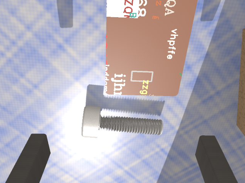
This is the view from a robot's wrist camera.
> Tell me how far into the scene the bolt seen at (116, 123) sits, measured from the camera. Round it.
16 centimeters
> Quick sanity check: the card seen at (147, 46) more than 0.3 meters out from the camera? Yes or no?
no
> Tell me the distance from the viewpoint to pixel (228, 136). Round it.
19 centimeters
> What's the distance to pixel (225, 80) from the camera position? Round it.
16 centimeters
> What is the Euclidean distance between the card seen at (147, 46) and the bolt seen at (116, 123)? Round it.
6 centimeters
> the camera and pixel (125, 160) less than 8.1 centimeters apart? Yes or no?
no
